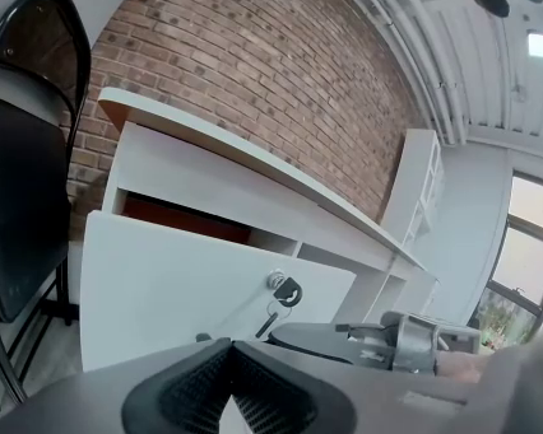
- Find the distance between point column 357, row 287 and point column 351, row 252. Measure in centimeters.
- 32.5 centimeters
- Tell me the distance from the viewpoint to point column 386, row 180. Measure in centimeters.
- 173.5 centimeters
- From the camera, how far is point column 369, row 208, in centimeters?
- 164.6 centimeters
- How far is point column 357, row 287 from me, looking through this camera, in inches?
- 29.0 inches
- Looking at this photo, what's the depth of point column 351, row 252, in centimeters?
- 50.7 centimeters
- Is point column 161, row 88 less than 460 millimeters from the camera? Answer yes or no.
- no
